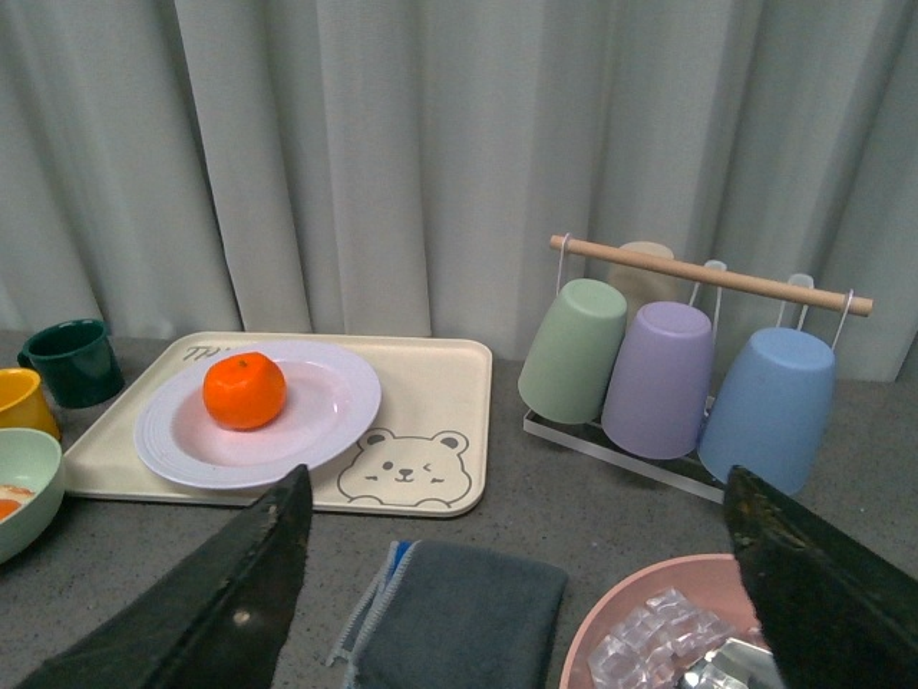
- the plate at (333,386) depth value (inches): 23.4
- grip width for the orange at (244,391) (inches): 2.9
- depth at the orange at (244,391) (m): 0.523
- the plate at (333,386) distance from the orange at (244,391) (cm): 9.7
